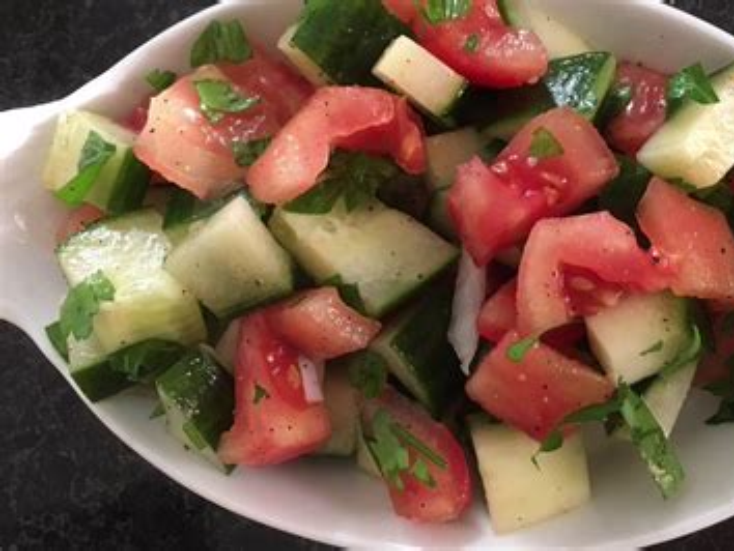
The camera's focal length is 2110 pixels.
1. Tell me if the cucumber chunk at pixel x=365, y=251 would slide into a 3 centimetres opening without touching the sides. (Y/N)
Y
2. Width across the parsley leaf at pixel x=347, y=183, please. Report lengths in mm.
10 millimetres
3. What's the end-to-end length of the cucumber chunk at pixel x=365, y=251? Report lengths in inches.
1.2 inches
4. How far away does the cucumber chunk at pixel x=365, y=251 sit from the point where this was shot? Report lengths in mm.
370 millimetres
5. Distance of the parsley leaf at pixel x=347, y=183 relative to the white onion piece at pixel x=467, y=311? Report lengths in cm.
3.1 centimetres
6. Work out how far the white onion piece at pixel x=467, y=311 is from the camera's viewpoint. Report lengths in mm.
374 millimetres
